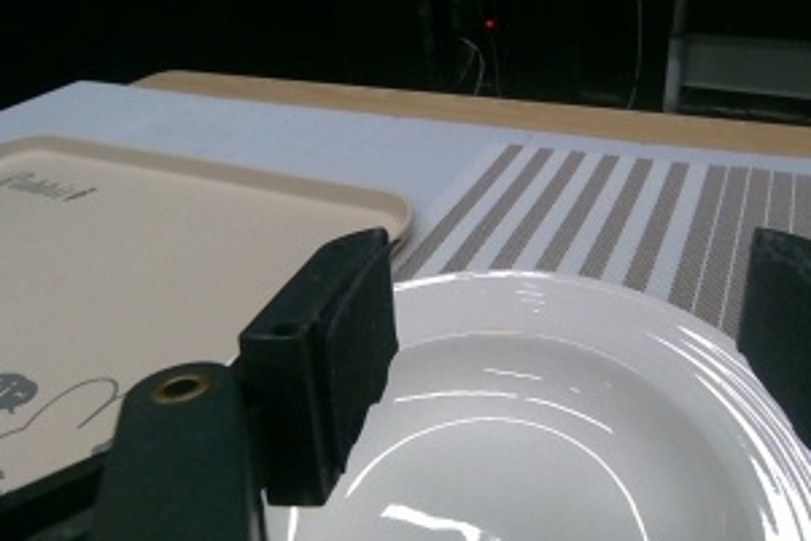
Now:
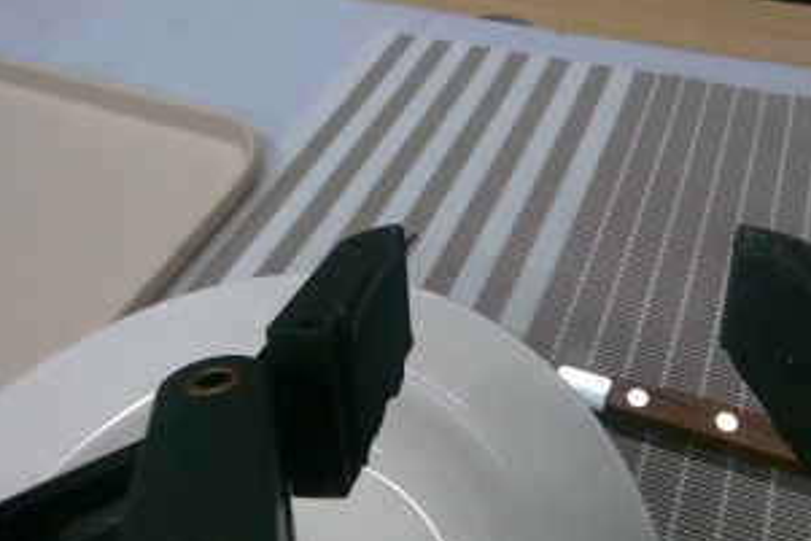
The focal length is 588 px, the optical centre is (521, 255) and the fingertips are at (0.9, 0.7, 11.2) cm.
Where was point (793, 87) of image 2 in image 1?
out of view
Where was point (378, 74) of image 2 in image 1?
[498, 169]
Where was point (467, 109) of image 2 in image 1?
[576, 190]
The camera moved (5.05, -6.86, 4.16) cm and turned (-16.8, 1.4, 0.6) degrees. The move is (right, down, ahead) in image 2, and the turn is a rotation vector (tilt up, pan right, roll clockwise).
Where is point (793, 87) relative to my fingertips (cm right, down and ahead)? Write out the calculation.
Same point in image 1: out of view, so can't triangulate
Depth ≈ 28.4 cm
Right of the camera = (x - centre x) × depth / focal length = (793 - 521) × 28.4 / 588 = 13.1 cm
Down from the camera = (y - centre y) × depth / focal length = (87 - 255) × 28.4 / 588 = -8.1 cm
Offset = (right, down, depth) - fingertips = (13.1, -8.1, 28.4) - (0.9, 0.7, 11.2) = (12.2, -8.8, 17.2) cm
Between the fingers? no
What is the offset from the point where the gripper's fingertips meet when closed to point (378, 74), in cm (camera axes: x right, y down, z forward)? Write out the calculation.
Same point in image 1: (498, 169)
Lens distortion: small
Without the rotation = (498, 169) rotated by (16.8, -1.4, -0.6) degrees = (479, -21)
Parallax in x = 479 - 378 = 101 px
Pixels from centre = 479 - 521 = -42 px
Depth = (focal length × move right - pixels from centre × move ahead) / parallax = (588 × 5.05 - (-42) × 4.16) / 101 = (2969.4 - (-174.72)) / 101 = 3144.12 / 101 = 31.1 cm
Right of the camera = (x - centre x) × depth / focal length = (378 - 521) × 31.1 / 588 = -7.6 cm
Down from the camera = (y - centre y) × depth / focal length = (74 - 255) × 31.1 / 588 = -9.6 cm
Offset = (right, down, depth) - fingertips = (-7.6, -9.6, 31.1) - (0.9, 0.7, 11.2) = (-8.5, -10.3, 19.9) cm
Between the fingers? no
